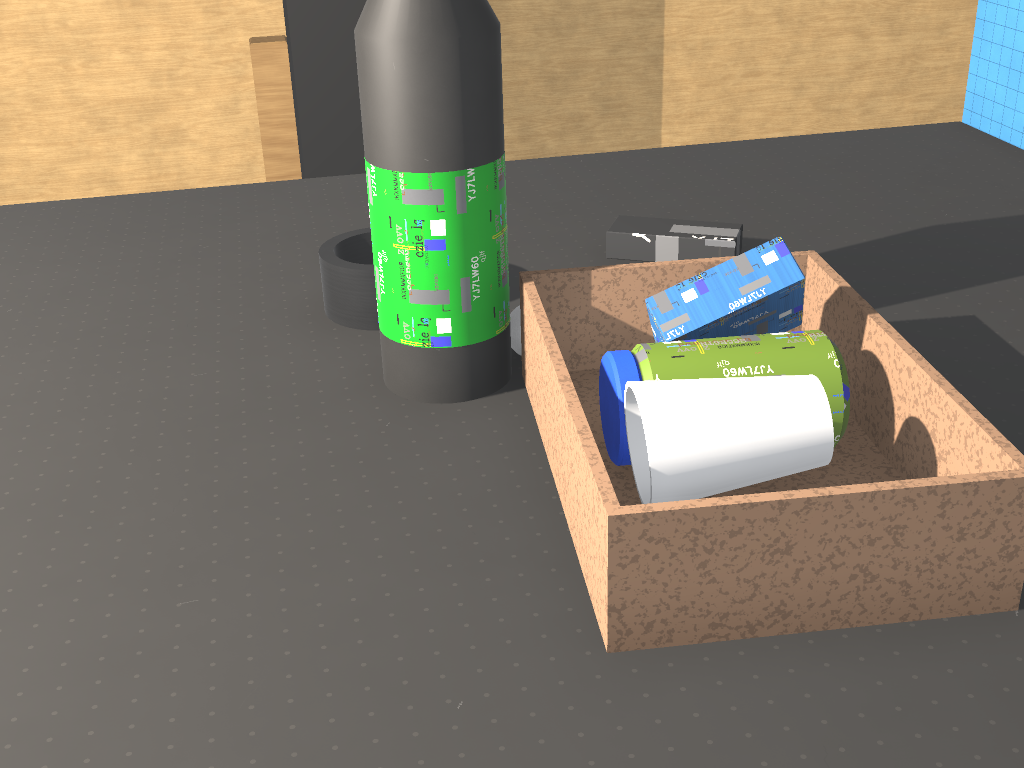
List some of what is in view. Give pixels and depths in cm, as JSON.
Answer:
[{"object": "cup", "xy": [724, 433], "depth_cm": 60.4}]

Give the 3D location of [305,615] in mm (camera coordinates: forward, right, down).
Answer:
(594, -101, 113)

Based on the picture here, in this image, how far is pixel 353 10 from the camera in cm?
218.4

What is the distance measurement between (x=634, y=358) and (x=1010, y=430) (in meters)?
0.246

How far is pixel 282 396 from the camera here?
81.0 centimetres

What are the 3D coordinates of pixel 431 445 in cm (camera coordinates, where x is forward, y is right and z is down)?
(74.4, -4.9, 3.8)

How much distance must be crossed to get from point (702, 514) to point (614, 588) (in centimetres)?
5.3

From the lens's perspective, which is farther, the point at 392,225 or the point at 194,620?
the point at 392,225

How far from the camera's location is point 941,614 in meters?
0.577

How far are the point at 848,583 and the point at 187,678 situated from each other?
0.307m

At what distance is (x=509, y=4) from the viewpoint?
3066 mm

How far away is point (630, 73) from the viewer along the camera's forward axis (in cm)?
320.8

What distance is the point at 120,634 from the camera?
58.5 centimetres

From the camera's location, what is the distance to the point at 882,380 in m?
0.703

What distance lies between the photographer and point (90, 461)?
0.739m

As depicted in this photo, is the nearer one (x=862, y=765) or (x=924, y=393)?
(x=862, y=765)

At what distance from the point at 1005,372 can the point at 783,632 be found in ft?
1.109

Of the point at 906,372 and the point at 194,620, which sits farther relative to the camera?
the point at 906,372
